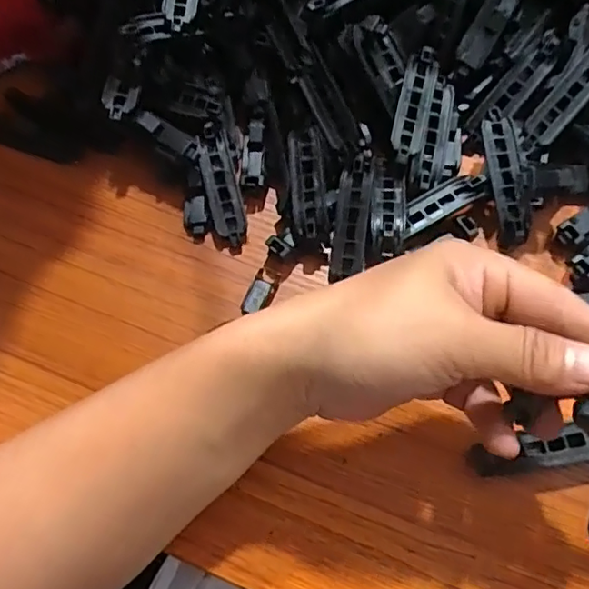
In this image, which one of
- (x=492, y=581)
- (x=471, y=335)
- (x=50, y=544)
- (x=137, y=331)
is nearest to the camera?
(x=471, y=335)

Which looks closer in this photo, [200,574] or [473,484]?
[473,484]

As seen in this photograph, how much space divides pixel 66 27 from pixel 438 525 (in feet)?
1.17

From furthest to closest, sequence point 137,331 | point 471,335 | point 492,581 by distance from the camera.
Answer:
point 137,331 → point 492,581 → point 471,335

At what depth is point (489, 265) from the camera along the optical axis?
0.643ft

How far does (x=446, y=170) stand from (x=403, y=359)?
181mm

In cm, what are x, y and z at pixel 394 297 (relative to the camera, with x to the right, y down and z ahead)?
(3.3, 0.1, 18.6)

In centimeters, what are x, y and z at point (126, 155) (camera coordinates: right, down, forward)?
(-10.3, -8.5, 34.8)

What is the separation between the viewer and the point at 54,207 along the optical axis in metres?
0.34

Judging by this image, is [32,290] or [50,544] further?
[32,290]

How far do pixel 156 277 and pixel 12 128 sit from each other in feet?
0.50

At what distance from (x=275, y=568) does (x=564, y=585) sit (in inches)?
5.07

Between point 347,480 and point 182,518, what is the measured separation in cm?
8.2

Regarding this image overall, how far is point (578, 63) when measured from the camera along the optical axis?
31.2 cm

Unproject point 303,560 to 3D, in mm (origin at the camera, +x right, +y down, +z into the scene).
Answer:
(4, 123, 261)

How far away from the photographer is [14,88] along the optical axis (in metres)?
0.37

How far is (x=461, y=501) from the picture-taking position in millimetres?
267

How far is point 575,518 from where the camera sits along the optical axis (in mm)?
262

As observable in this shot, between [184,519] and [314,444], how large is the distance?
0.237 feet

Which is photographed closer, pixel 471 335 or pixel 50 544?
pixel 471 335

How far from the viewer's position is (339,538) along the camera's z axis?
0.27m

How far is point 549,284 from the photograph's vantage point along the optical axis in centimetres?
19.7

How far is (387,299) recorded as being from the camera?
187 mm
